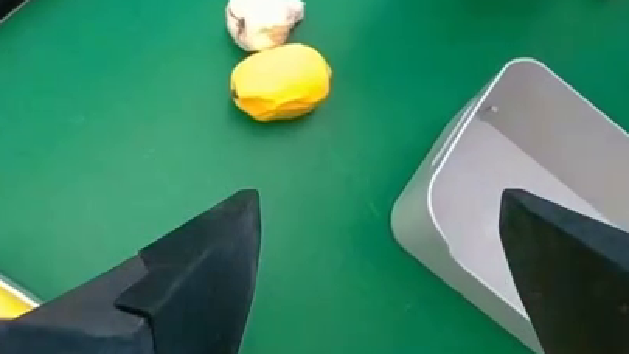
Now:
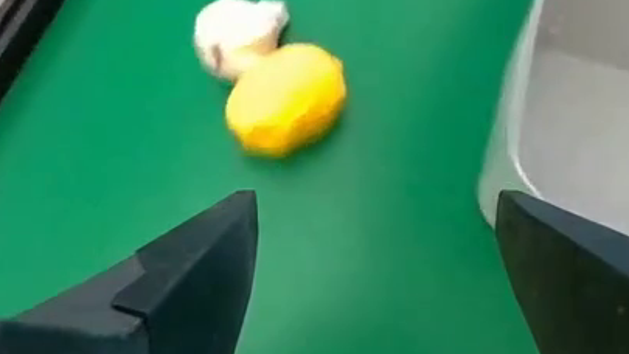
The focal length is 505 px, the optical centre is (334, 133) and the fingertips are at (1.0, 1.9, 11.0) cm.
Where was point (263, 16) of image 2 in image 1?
[285, 9]
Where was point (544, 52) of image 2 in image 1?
[480, 120]
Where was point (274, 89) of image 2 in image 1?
[274, 73]
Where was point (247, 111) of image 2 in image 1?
[248, 81]
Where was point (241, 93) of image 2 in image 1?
[248, 66]
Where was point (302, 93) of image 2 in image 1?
[294, 85]
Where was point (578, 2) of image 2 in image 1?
[517, 98]
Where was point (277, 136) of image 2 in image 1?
[264, 108]
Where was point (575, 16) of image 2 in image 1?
[512, 106]
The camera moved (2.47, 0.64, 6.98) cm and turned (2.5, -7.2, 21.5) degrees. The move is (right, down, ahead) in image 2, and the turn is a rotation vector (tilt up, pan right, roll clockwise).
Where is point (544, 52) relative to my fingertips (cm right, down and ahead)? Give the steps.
Match in image 1: (480, 120)
Lens distortion: small
With the camera's turn undone = (480, 120) rotated by (-2.5, 7.2, -21.5) degrees = (538, 75)
Parallax in y = 75 - 52 = 23 px
Pixels from centre = 75 - 133 = -58 px
Depth = (focal length × move down - pixels from centre × move ahead) / parallax = (505 × 0.64 - (-58) × 6.98) / 23 = (323.2 - (-404.84)) / 23 = 728.04 / 23 = 31.7 cm
Right of the camera = (x - centre x) × depth / focal length = (544 - 334) × 31.7 / 505 = 13.2 cm
Down from the camera = (y - centre y) × depth / focal length = (52 - 133) × 31.7 / 505 = -5.1 cm
From the fingertips = (right, down, depth) - fingertips = (13.2, -5.1, 31.7) - (1.0, 1.9, 11.0) = (12.2, -7.0, 20.7) cm
Between the fingers? no
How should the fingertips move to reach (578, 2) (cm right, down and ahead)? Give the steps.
Match in image 1: (517, 98)
Lens distortion: small
With the camera's turn undone = (517, 98) rotated by (-2.5, 7.2, -21.5) degrees = (567, 38)
Parallax in y = 38 - 2 = 36 px
Pixels from centre = 38 - 133 = -95 px
Depth = (focal length × move down - pixels from centre × move ahead) / parallax = (505 × 0.64 - (-95) × 6.98) / 36 = (323.2 - (-663.1)) / 36 = 986.3 / 36 = 27.4 cm
Right of the camera = (x - centre x) × depth / focal length = (578 - 334) × 27.4 / 505 = 13.2 cm
Down from the camera = (y - centre y) × depth / focal length = (2 - 133) × 27.4 / 505 = -7.1 cm
From the fingertips = (right, down, depth) - fingertips = (13.2, -7.1, 27.4) - (1.0, 1.9, 11.0) = (12.2, -9.0, 16.4) cm
Between the fingers? no
